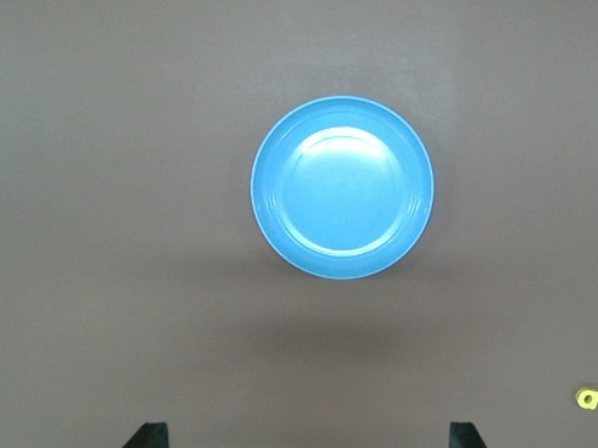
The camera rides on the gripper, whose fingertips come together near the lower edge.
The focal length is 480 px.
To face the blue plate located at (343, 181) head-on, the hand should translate 1 cm right and 11 cm up.
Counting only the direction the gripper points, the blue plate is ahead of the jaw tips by 38 cm.
